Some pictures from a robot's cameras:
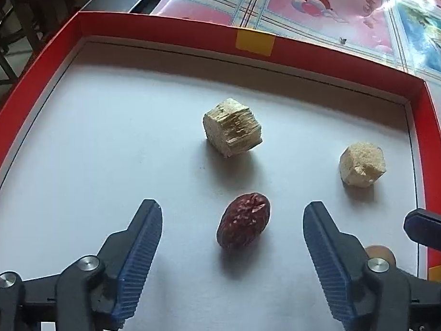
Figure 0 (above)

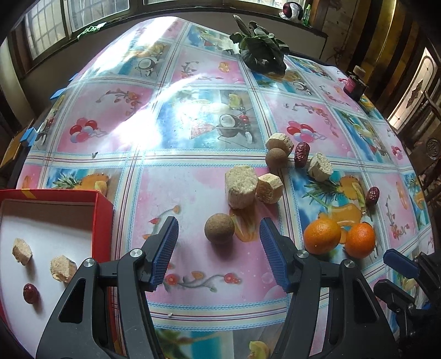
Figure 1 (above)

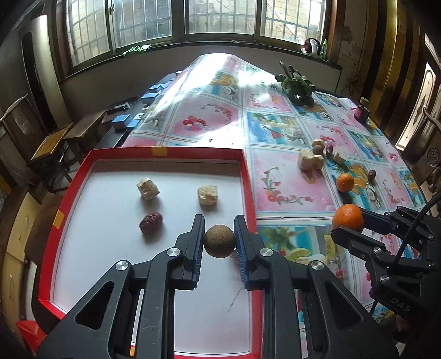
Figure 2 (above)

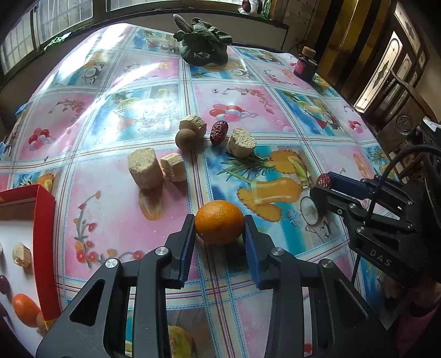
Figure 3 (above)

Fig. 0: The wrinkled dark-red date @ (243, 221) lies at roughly 5.1 inches from the camera.
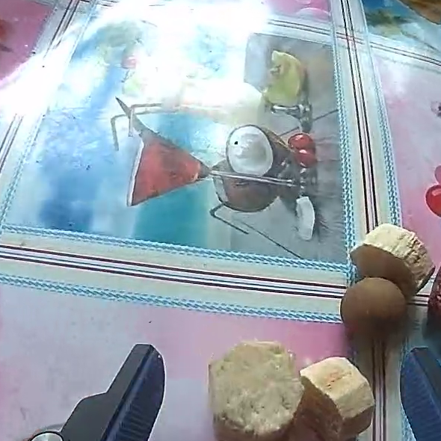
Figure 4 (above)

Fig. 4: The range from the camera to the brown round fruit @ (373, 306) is 5.7 inches.
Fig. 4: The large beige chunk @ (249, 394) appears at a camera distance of 4.6 inches.
